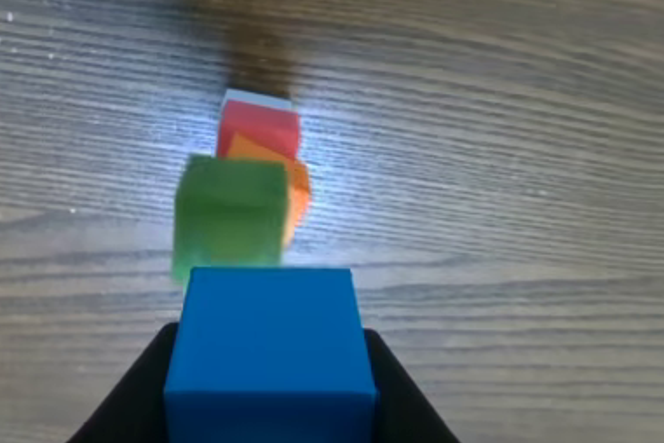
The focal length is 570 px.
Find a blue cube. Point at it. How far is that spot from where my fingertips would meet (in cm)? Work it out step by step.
Where the fingertips would meet: pixel (265, 359), depth ≈ 9.9 cm
Blue cube: pixel (269, 395), depth ≈ 6.8 cm
Ahead = object depth − fingertip depth = 6.8 − 9.9 = -3.1 cm
Right of the fingertips ≈ 0.0 cm
Down from the fingertips ≈ -0.5 cm
Total distance = √(ahead² + right² + down²) = √((-3.1)² + 0.0² + (-0.5)²) = 3.1 cm
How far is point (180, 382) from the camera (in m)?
0.07
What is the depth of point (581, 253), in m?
0.25
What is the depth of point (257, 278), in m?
0.09
